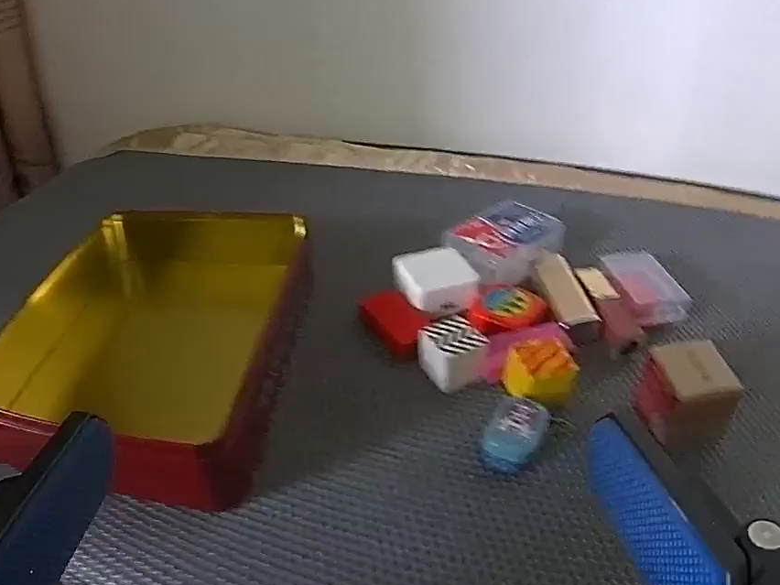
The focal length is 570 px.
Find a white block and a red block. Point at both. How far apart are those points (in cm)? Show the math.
White block: at (438, 280), depth ≈ 38.7 cm
Red block: at (388, 314), depth ≈ 38.2 cm
Difference in the image plane ≈ 4.2 cm
Depth difference = 38.7 - 38.2 = 0.5 cm
Total distance = sqrt(difference in the image plane^2 + depth difference^2) = sqrt(4.2^2 + 0.5^2) = 4.2 cm
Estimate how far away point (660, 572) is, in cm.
7.4
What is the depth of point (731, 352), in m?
0.340
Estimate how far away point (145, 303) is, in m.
0.422
